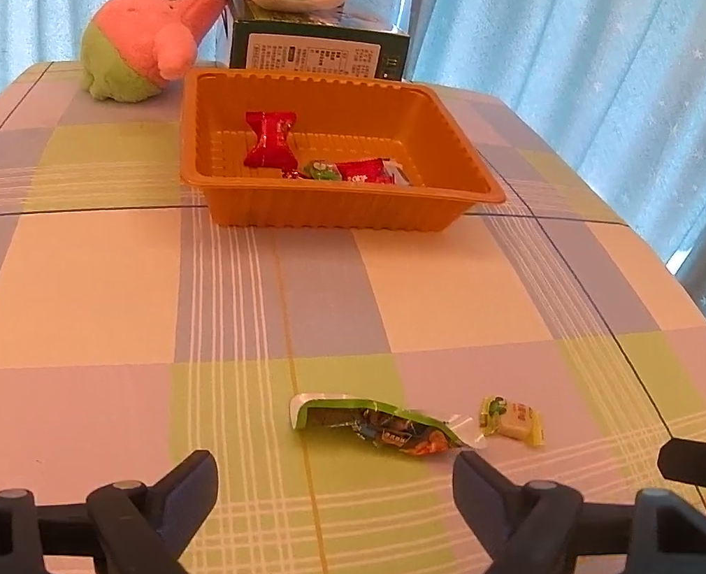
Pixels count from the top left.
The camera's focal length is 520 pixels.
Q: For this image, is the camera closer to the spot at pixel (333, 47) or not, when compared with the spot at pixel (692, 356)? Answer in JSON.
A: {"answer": false}
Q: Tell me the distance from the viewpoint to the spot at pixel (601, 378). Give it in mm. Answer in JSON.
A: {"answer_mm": 384}
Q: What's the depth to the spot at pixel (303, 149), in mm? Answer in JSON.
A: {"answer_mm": 537}
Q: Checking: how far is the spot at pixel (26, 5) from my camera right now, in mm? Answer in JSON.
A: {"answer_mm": 778}
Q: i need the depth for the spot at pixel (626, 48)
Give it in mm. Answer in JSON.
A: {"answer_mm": 803}
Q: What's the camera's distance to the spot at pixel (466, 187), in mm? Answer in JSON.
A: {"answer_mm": 477}
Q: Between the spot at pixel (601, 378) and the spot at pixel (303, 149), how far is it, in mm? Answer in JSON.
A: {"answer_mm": 366}
